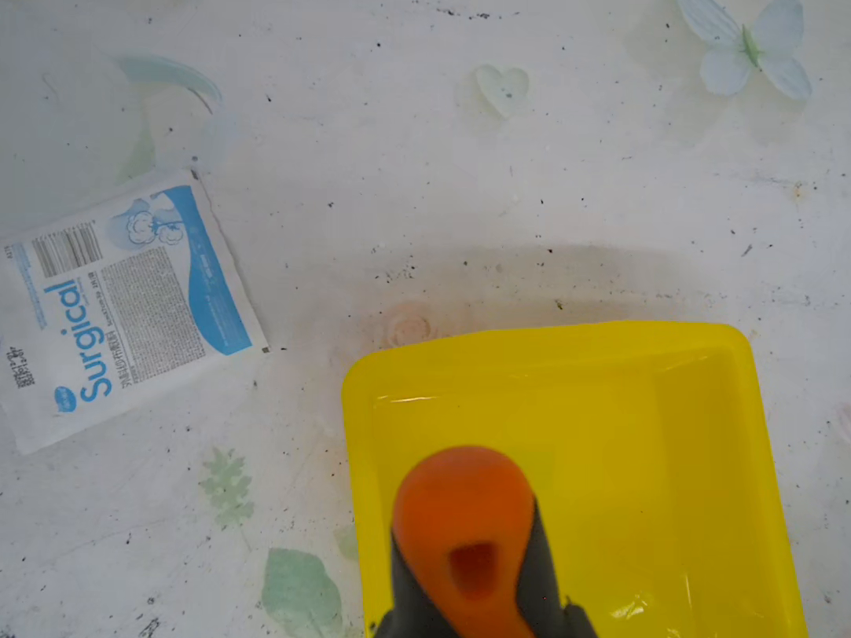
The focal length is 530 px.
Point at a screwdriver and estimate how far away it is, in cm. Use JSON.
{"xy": [479, 621], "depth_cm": 6.7}
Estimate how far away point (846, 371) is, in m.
0.34
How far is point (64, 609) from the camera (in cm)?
23.0
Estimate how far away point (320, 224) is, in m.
0.29
